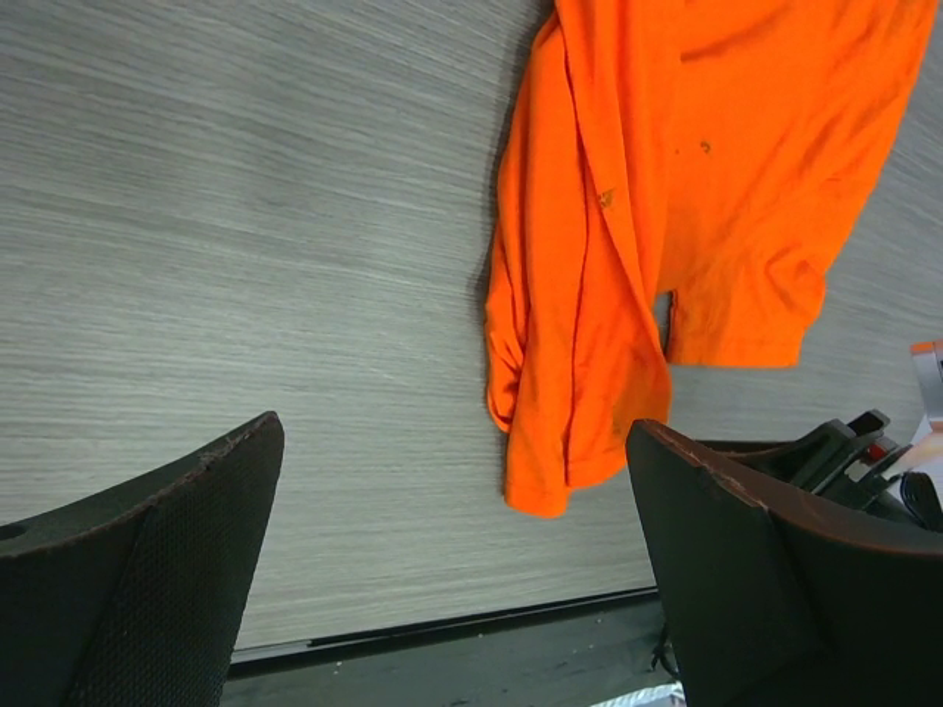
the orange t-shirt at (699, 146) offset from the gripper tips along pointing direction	245 mm
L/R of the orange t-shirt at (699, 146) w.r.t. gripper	right
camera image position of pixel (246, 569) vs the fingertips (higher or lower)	lower
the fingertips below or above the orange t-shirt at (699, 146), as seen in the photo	below
